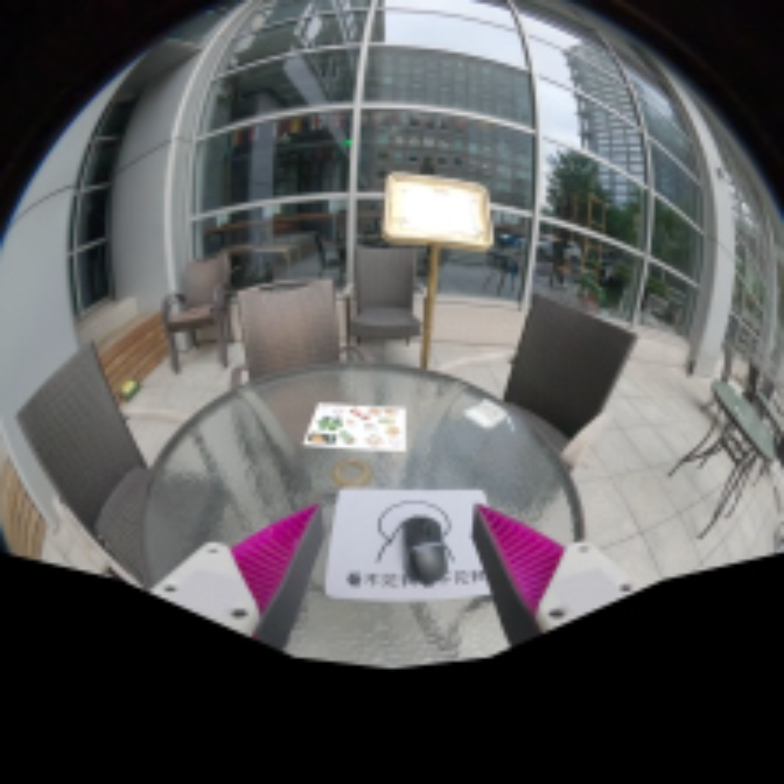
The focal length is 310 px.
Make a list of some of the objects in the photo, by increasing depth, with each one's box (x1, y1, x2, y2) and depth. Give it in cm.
1. black computer mouse: [402, 514, 448, 584]; 38.1 cm
2. white mouse pad: [326, 490, 490, 602]; 40.3 cm
3. sticker sheet: [304, 402, 406, 452]; 68.6 cm
4. gold sign stand: [382, 172, 494, 371]; 104.6 cm
5. brown wicker chair: [504, 294, 637, 469]; 112.9 cm
6. brown wicker chair: [231, 280, 368, 388]; 141.8 cm
7. brown wicker chair: [350, 245, 420, 343]; 246.6 cm
8. brown wicker chair: [161, 252, 231, 374]; 250.4 cm

